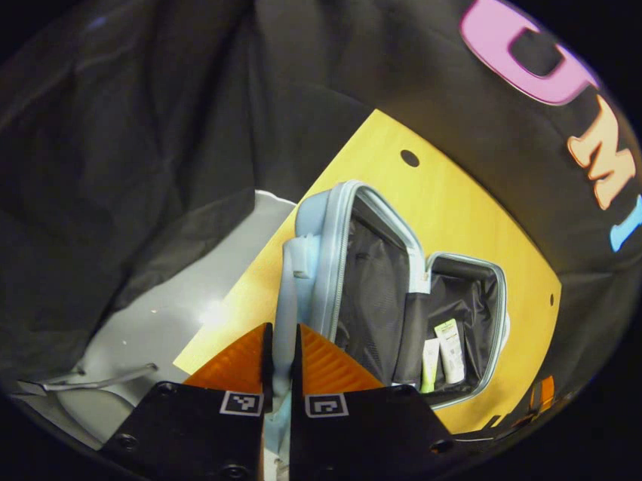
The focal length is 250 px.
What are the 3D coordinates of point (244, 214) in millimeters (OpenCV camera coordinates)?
(-347, -135, 1055)

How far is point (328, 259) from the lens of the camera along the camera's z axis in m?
0.167

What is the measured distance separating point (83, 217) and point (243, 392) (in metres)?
0.606

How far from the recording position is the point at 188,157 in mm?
586

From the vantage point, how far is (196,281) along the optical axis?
0.948 metres

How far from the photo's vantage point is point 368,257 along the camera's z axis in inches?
13.71

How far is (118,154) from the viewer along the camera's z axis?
34.1 centimetres

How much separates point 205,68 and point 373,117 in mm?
456

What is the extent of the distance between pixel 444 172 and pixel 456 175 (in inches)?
2.08

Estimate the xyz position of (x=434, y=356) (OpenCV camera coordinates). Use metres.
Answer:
(0.202, 0.226, 0.339)

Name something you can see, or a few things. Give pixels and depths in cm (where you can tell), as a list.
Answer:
- pale cable [109,379]
- yellow wooden table [456,206]: 53.2 cm
- light blue suitcase [320,222]

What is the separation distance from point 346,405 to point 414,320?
27.8 cm

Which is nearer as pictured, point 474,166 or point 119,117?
point 119,117

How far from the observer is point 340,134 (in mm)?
735

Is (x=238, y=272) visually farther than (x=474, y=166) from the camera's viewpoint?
Yes

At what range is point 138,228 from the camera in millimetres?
589

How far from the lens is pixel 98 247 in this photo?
465 millimetres

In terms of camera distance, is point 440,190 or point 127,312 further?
point 127,312
